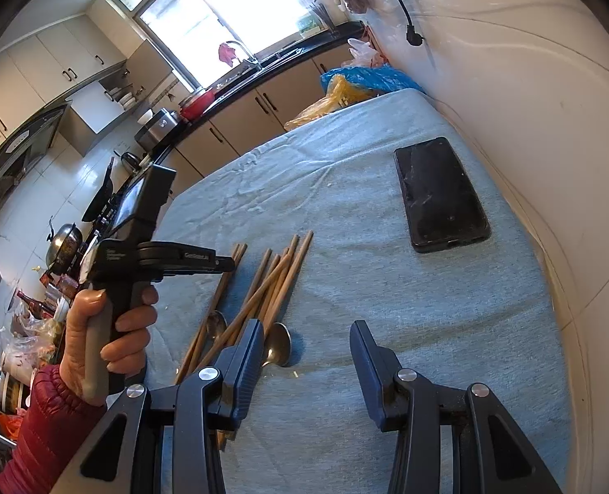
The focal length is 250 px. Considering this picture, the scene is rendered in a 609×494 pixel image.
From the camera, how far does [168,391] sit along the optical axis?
2.64 inches

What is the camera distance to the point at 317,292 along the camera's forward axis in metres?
0.246

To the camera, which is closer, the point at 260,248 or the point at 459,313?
the point at 459,313

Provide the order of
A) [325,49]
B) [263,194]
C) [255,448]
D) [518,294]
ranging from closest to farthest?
[518,294] → [255,448] → [263,194] → [325,49]

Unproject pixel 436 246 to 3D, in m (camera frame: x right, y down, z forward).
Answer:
(0.118, -0.001, 0.205)

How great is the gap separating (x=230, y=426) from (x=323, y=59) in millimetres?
1477

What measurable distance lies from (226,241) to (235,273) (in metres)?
0.080

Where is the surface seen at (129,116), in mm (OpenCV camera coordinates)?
(-1611, -1244, 1692)

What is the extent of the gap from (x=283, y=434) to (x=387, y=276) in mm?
168

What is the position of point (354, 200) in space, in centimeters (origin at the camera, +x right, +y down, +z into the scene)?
(6.0, -5.6, 29.7)

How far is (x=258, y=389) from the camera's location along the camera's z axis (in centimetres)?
20.9

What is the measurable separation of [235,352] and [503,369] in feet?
0.571

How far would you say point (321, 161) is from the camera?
1.262 feet

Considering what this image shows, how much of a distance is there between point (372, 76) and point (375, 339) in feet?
2.707

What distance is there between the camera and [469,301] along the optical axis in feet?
0.540

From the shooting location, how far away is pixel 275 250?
31.6 centimetres

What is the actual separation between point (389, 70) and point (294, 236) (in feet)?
2.415

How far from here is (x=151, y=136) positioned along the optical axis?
136.3 centimetres

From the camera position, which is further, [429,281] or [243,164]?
[243,164]

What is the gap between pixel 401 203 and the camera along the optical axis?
259 millimetres

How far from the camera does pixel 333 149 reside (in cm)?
39.2

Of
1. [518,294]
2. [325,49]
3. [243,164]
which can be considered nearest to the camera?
[518,294]

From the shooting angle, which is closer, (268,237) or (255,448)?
(255,448)
